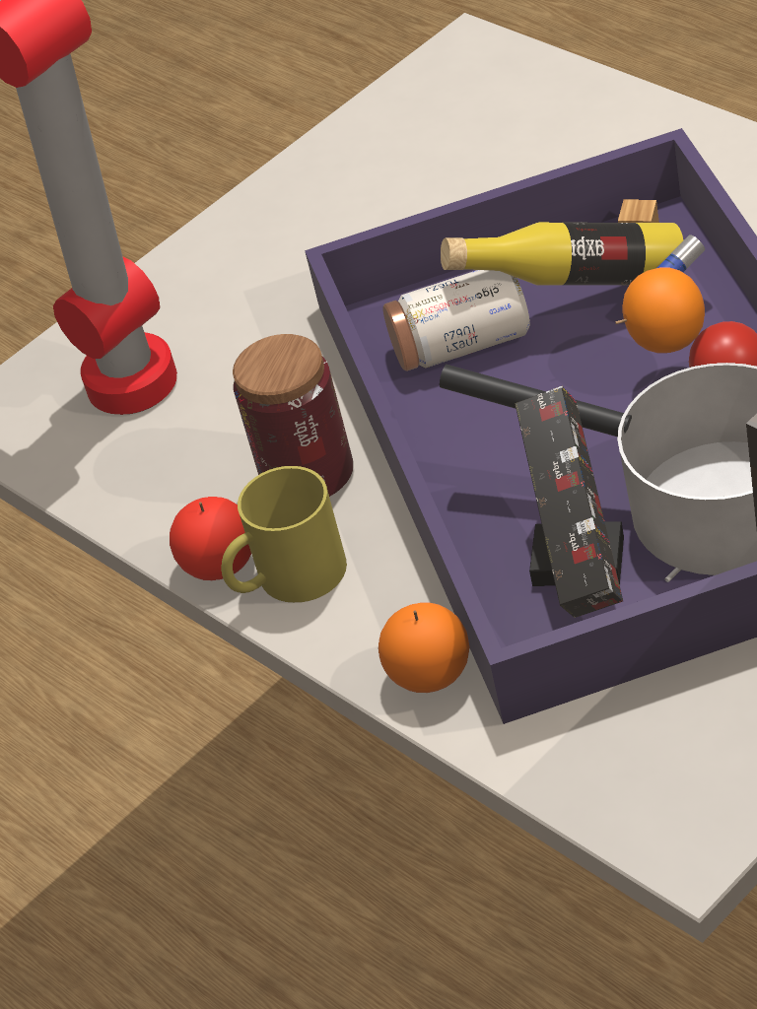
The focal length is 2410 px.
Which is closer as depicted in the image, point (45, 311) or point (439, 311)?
point (439, 311)

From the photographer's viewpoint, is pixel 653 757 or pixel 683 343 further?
pixel 683 343

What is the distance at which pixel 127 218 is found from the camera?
396.8 centimetres

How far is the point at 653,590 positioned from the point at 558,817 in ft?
0.821

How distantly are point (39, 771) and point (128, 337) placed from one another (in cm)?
97.3

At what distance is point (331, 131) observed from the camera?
2.655 meters

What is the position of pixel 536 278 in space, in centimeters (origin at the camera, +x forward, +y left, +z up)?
(228.6, -15.0, 21.5)

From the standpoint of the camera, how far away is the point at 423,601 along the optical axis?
6.974 ft

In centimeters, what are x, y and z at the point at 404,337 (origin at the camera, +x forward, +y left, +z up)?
(229.2, -2.5, 15.9)

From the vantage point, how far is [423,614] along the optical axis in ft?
6.619

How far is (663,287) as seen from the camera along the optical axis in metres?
2.173

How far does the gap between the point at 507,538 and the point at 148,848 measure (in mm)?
1029

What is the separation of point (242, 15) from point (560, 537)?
2.516 m

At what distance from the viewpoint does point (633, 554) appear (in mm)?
2117

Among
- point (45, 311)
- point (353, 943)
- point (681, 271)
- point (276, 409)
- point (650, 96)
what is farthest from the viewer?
point (45, 311)

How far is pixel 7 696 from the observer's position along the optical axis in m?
3.246

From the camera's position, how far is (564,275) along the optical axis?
7.501 ft
